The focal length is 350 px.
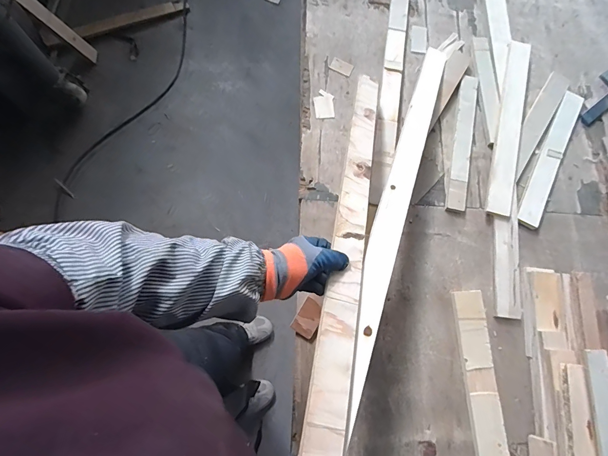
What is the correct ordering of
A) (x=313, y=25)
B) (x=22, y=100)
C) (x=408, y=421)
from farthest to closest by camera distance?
1. (x=22, y=100)
2. (x=313, y=25)
3. (x=408, y=421)

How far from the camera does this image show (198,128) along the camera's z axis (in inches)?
56.98

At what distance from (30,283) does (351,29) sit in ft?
2.837

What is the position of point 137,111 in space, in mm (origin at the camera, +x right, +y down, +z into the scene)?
(-706, -494, 1464)

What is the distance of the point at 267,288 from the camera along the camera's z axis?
431 mm

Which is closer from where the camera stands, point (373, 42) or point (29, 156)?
point (373, 42)

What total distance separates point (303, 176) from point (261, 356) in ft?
2.602

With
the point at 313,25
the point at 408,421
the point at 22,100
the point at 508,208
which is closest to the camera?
the point at 408,421

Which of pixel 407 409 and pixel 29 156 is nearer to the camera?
pixel 407 409

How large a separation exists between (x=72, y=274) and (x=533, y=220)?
84.1 centimetres

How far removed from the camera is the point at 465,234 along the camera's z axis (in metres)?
0.758

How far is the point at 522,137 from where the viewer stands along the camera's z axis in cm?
80.6

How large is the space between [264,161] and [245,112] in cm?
24.5

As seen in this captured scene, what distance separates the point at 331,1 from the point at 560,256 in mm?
800

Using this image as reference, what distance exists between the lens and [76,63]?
145.1 centimetres

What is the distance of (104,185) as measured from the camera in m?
1.362

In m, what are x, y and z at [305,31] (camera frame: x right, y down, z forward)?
(0.004, -0.472, 0.830)

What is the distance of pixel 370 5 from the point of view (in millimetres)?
867

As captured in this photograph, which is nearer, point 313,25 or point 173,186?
point 313,25

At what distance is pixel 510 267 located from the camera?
2.377 ft

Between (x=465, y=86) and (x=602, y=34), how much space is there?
0.451 metres

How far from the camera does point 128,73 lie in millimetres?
1491

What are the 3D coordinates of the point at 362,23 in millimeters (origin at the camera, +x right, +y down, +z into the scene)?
(144, -506, 855)
